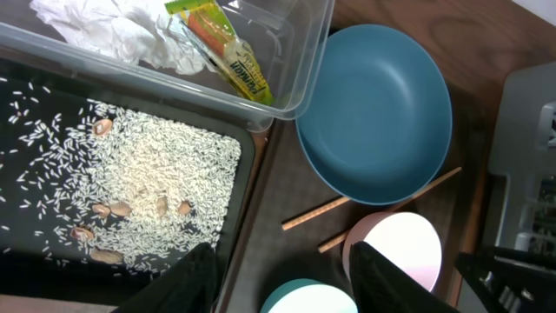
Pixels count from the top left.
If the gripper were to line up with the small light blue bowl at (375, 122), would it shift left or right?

right

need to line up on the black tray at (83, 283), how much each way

left: 189 mm and down: 156 mm

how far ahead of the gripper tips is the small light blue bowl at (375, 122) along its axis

approx. 278 mm

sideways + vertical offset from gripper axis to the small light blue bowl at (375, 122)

right: 124 mm and down: 48 mm

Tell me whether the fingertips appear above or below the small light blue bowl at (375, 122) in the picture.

below

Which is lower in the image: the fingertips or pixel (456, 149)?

the fingertips

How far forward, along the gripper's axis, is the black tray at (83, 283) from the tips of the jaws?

approx. 117 mm

